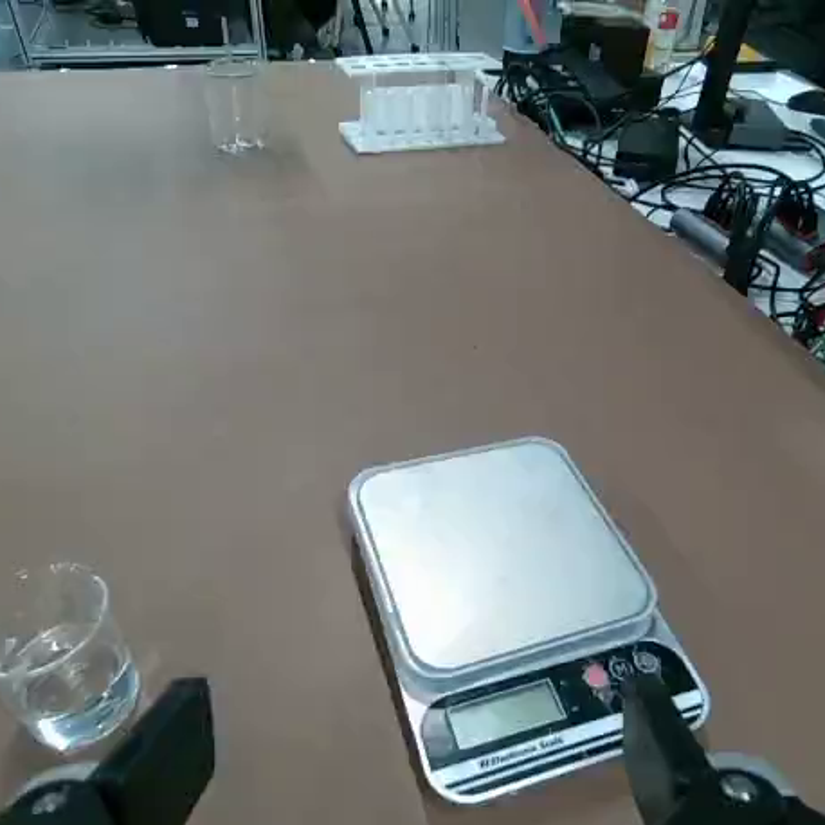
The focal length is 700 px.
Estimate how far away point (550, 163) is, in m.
0.952
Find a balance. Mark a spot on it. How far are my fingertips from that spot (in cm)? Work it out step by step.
Where the fingertips would meet: pixel (423, 679), depth ≈ 15.6 cm
Balance: pixel (517, 616), depth ≈ 36.0 cm
Ahead = object depth − fingertip depth = 36.0 − 15.6 = 20.4 cm
Right of the fingertips ≈ 3.8 cm
Down from the fingertips ≈ 3.9 cm
Total distance = √(ahead² + right² + down²) = √(20.4² + 3.8² + 3.9²) = 21.1 cm
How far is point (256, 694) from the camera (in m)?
0.356
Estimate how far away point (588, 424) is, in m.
0.537
